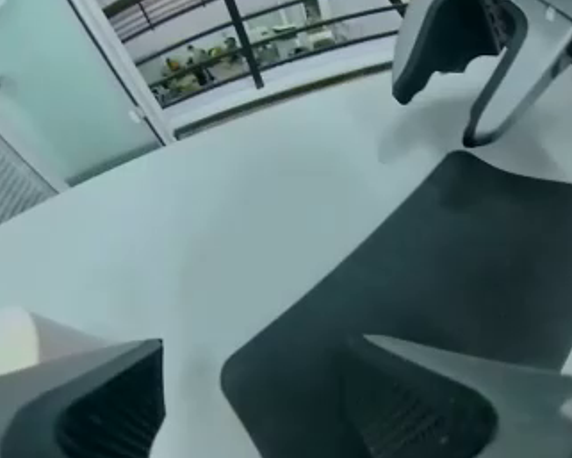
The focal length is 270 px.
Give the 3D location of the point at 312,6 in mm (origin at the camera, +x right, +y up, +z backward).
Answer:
(313, 2144, -2118)

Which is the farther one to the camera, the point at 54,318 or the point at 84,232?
the point at 84,232

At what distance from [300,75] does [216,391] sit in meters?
1.98

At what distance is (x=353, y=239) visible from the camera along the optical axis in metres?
0.19

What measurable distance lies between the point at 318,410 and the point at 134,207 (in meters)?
0.25

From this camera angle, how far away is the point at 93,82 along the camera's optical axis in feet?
3.93

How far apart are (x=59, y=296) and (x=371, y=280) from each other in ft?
0.94

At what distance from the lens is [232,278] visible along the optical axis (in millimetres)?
191

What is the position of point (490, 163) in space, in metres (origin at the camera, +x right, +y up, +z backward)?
(0.169, 0.051, -0.191)

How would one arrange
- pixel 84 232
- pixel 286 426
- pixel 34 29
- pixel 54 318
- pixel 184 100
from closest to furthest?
1. pixel 286 426
2. pixel 54 318
3. pixel 84 232
4. pixel 34 29
5. pixel 184 100

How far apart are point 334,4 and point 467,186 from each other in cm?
298.4

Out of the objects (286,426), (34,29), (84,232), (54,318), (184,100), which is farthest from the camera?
(184,100)

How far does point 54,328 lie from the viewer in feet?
0.34

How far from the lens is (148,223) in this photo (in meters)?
0.24

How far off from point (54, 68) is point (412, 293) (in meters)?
1.89

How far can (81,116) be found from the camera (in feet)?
4.35

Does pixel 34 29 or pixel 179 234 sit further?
pixel 34 29

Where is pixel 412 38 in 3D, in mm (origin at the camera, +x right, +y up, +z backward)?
(93, 132, -156)

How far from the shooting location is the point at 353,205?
20.3cm

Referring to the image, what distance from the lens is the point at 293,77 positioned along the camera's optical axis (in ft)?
5.66

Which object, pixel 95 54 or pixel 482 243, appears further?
pixel 95 54

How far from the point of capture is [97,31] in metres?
1.00

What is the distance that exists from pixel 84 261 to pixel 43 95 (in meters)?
1.75
